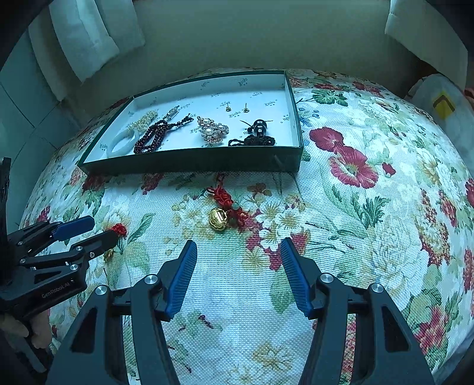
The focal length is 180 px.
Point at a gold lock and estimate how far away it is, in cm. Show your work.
Location: (218, 217)
Endpoints: (218, 208), (218, 230)
Size in the image = 230 - 208 = 22 px
Actual size ≈ 2.0 cm
Distance = focal length * actual size / size in the image = 180 * 2.0 / 22 = 16.4 cm
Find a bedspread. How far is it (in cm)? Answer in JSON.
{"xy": [377, 203], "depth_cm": 14.4}
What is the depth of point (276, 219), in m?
0.154
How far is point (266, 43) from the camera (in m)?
0.385
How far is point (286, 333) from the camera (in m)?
0.103
